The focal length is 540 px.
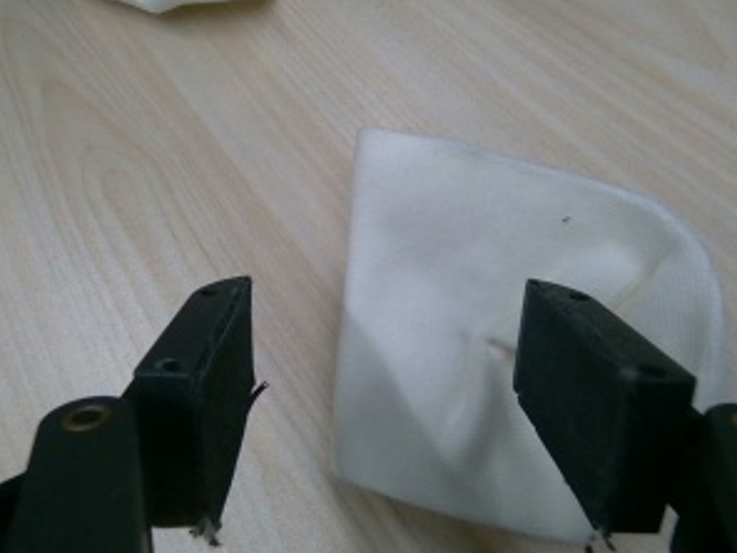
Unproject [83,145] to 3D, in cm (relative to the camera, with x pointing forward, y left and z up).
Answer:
(17.7, 9.7, 4.4)

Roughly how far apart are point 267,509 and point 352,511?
21 mm

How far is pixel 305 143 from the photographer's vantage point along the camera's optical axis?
16.9 cm

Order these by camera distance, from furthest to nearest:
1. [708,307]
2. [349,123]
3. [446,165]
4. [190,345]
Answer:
1. [349,123]
2. [446,165]
3. [708,307]
4. [190,345]

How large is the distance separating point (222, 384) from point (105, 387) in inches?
3.45

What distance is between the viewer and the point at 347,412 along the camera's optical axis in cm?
12.9

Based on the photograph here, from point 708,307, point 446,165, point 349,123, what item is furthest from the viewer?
point 349,123

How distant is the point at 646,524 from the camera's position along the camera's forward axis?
0.073 metres

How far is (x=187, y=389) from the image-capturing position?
0.067m

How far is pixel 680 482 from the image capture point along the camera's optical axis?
0.068 meters

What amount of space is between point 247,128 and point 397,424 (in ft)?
0.346

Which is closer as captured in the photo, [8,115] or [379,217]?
[379,217]

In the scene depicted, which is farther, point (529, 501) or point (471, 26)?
point (471, 26)

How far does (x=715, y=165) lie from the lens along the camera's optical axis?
0.505 ft

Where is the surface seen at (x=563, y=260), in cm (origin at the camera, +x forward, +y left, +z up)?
(12.8, -4.5, 0.4)

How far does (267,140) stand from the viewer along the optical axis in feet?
0.559

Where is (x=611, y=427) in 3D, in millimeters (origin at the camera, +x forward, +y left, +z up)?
(71, -31, -19)

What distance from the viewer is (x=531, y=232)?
0.129m

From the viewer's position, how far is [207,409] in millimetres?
72

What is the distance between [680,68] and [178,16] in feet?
0.551

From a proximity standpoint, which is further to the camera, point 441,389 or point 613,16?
point 613,16

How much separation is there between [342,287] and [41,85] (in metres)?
0.139

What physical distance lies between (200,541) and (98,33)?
0.587 feet
